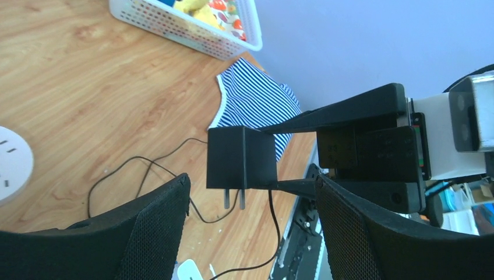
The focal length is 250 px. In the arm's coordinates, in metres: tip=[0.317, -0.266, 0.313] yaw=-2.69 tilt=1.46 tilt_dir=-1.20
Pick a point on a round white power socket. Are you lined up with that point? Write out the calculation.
Round white power socket: at (16, 153)
Going straight down, the gripper lands at: (226, 187)
Error right in the picture ≈ -0.155 m
Error up in the picture ≈ 0.077 m
Picture right, in the arm's axes = (cos(yaw), sin(yaw)) = (cos(-2.69), sin(-2.69)) = (-0.900, -0.436)
Picture up, in the arm's axes = (-sin(yaw), cos(yaw)) = (0.436, -0.900)
Move = error right * picture right + error up * picture up = -0.155 * (-0.900, -0.436) + 0.077 * (0.436, -0.900) = (0.173, -0.002) m
New position = tip + move = (0.317, -0.266) + (0.173, -0.002) = (0.490, -0.268) m
Length of the move = sqrt(0.173^2 + (-0.002)^2) = 0.173 m
Lined up (within 0.02 m)? 0.173 >= 0.02, so no
